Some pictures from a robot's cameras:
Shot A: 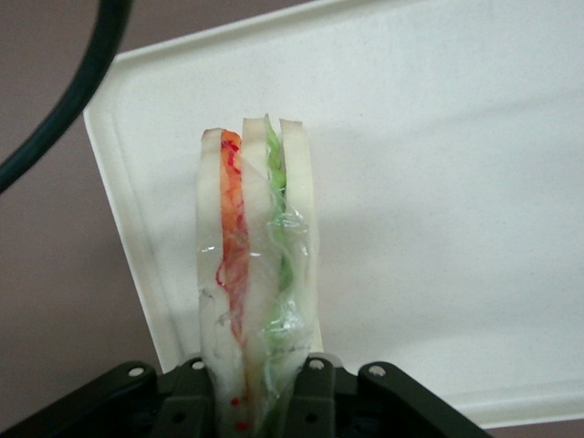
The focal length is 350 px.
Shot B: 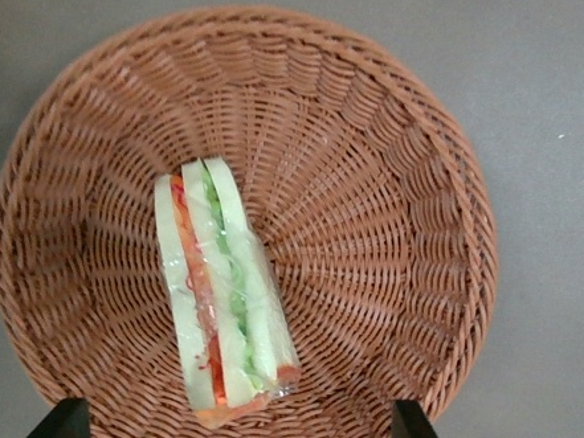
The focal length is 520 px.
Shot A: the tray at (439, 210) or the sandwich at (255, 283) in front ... the sandwich
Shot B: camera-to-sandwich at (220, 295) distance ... 25.1 cm
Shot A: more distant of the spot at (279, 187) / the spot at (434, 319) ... the spot at (434, 319)
